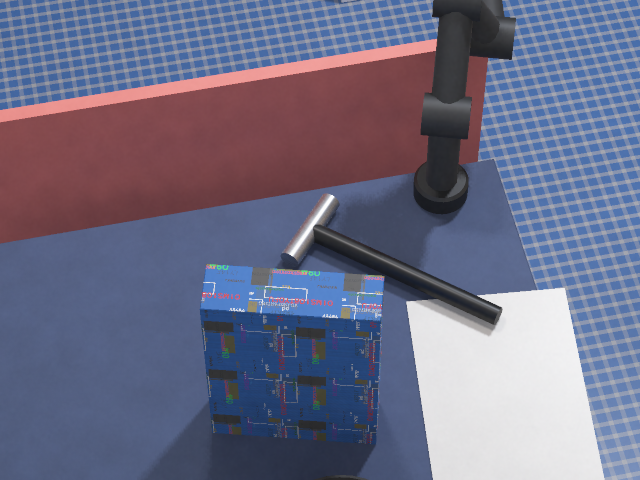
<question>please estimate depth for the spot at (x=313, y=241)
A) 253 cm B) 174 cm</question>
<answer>A) 253 cm</answer>
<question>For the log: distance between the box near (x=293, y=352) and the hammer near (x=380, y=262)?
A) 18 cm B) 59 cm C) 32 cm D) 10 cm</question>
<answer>C) 32 cm</answer>
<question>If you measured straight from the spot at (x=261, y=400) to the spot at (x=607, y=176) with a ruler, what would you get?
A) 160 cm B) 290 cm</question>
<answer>A) 160 cm</answer>
